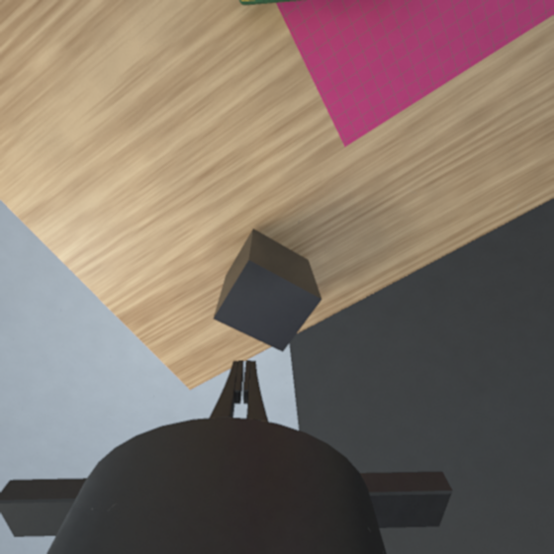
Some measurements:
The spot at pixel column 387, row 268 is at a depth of 27 cm.
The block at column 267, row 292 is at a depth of 20 cm.
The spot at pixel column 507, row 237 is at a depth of 65 cm.
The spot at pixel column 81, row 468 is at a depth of 156 cm.
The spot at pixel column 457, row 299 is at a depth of 59 cm.
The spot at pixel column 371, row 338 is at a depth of 64 cm.
